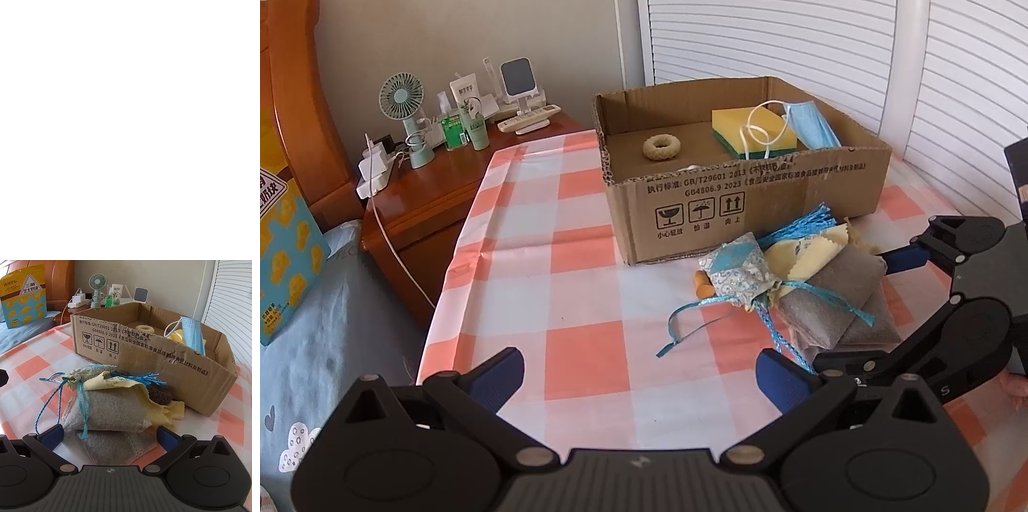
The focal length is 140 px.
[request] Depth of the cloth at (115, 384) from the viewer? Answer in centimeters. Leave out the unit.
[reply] 12.6
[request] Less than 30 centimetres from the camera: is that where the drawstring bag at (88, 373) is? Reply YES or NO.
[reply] YES
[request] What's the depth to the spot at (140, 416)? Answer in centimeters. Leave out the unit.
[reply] 12.1
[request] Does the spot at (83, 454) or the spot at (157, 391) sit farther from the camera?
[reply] spot at (157, 391)
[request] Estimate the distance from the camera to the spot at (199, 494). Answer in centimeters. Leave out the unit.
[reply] 3.7
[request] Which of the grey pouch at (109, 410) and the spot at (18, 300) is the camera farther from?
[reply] spot at (18, 300)
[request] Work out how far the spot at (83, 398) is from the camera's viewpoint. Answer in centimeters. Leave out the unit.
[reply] 12.4
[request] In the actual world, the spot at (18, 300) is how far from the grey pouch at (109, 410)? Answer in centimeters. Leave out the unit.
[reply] 74.5
